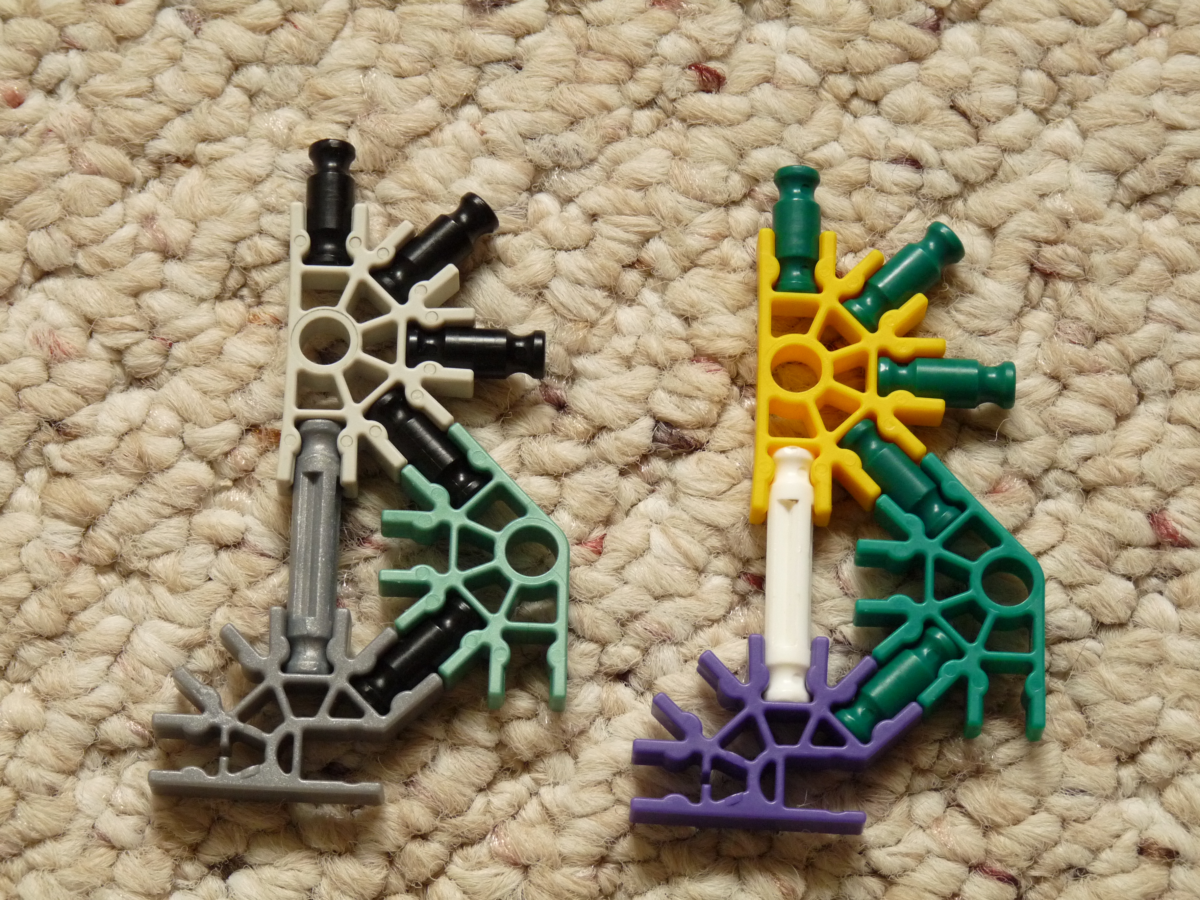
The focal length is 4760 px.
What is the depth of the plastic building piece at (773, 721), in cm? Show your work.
Opposite edges: (651, 711), (921, 711)
Actual span ≈ 3.3 cm
Span in the image = 921 − 651 = 270 px
Depth = focal length × actual span ÷ span in the image = 4760 × 3.3 ÷ 270 = 58.2 cm
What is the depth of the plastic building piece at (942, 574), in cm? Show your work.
Opposite edges: (858, 541), (1042, 732)
Actual span ≈ 3.3 cm
Span in the image = √((1042 − 858)² + (732 − 541)²) = 265 px
Depth = focal length × actual span ÷ span in the image = 4760 × 3.3 ÷ 265 = 59.3 cm
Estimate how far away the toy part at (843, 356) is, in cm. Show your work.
Opposite edges: (832, 232), (823, 526)
Actual span ≈ 3.7 cm
Span in the image = √((832 − 823)² + (526 − 232)²) = 294 px
Depth = focal length × actual span ÷ span in the image = 4760 × 3.7 ÷ 294 = 59.9 cm
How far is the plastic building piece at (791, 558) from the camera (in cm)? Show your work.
Opposite edges: (789, 445), (786, 701)
Actual span ≈ 3.2 cm
Span in the image = √((789 − 786)² + (701 − 445)²) = 256 px
Depth = focal length × actual span ÷ span in the image = 4760 × 3.2 ÷ 256 = 59.5 cm
